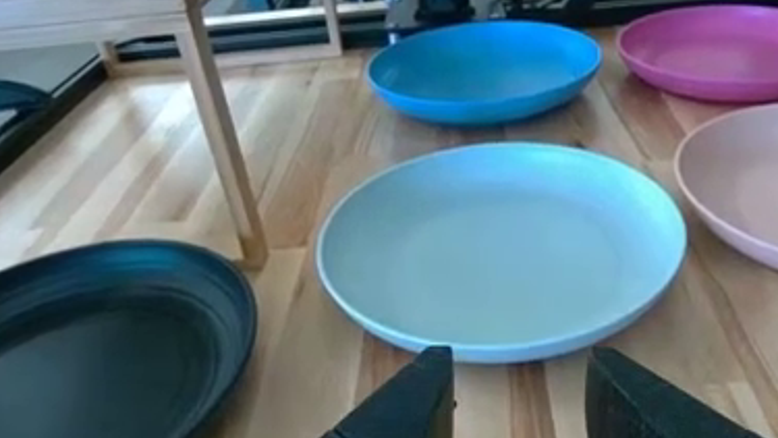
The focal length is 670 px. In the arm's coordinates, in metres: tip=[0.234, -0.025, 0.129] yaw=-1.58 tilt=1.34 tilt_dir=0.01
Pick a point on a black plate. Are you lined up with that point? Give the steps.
Black plate: pixel (17, 380)
Spot straight below the gripper: below the picture
Gap right in the picture: about -0.245 m
Gap up in the picture: about 0.160 m
Picture right, in the arm's axes = (cos(yaw), sin(yaw)) = (cos(-1.58), sin(-1.58)) = (-0.009, -1.000)
Picture up, in the arm's axes = (-sin(yaw), cos(yaw)) = (1.000, -0.009)
Move = gap right * picture right + gap up * picture up = -0.245 * (-0.009, -1.000) + 0.160 * (1.000, -0.009) = (0.162, 0.244) m
New position = tip + move = (0.234, -0.025) + (0.162, 0.244) = (0.396, 0.219) m
Length of the move = sqrt(0.162^2 + 0.244^2) = 0.293 m
Lined up (within 0.02 m)? 0.293 >= 0.02, so no
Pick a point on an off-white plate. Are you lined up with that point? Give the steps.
Off-white plate: pixel (503, 250)
Spot straight below the gripper: below the picture
Gap right in the picture: about -0.003 m
Gap up in the picture: about 0.247 m
Picture right, in the arm's axes = (cos(yaw), sin(yaw)) = (cos(-1.58), sin(-1.58)) = (-0.009, -1.000)
Picture up, in the arm's axes = (-sin(yaw), cos(yaw)) = (1.000, -0.009)
Move = gap right * picture right + gap up * picture up = -0.003 * (-0.009, -1.000) + 0.247 * (1.000, -0.009) = (0.247, 0.001) m
New position = tip + move = (0.234, -0.025) + (0.247, 0.001) = (0.481, -0.024) m
Length of the move = sqrt(0.247^2 + 0.001^2) = 0.247 m
Lined up (within 0.02 m)? 0.247 >= 0.02, so no
